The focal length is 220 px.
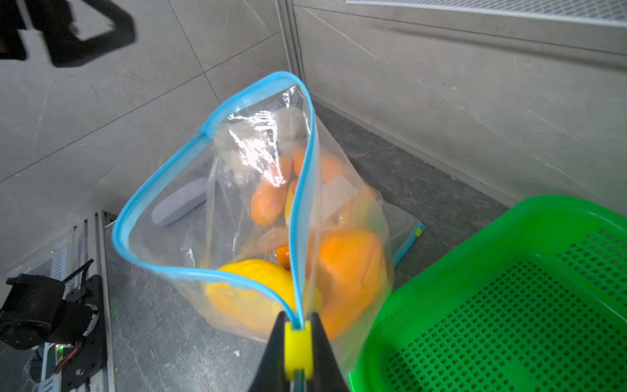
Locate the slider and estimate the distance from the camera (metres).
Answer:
(297, 347), 0.071 metres

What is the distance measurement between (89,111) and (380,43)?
0.665 metres

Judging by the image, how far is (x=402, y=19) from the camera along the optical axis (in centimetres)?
39.7

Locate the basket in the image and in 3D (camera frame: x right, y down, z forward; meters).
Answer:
(508, 306), at (0.285, 0.141, 0.302)

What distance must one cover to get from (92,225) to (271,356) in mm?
774

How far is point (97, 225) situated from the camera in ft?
1.945

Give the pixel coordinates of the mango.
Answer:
(265, 272)

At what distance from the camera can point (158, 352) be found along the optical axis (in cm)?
37.8

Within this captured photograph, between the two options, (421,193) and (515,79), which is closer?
(515,79)

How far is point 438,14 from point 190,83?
0.583 metres

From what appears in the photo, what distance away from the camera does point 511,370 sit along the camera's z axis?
266 mm

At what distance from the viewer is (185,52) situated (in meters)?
0.561

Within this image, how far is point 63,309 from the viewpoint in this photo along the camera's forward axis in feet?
1.255

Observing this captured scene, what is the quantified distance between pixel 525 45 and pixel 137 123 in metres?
0.779

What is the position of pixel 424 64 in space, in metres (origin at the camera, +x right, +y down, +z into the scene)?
(0.229, -0.229, 0.408)

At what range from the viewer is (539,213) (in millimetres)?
293

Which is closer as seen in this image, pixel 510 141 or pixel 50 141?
pixel 510 141

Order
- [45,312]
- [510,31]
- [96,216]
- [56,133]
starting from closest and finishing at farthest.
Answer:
[510,31], [45,312], [56,133], [96,216]

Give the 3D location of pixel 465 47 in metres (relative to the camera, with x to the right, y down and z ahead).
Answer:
(0.256, -0.217, 0.342)

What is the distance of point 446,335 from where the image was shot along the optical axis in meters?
0.301
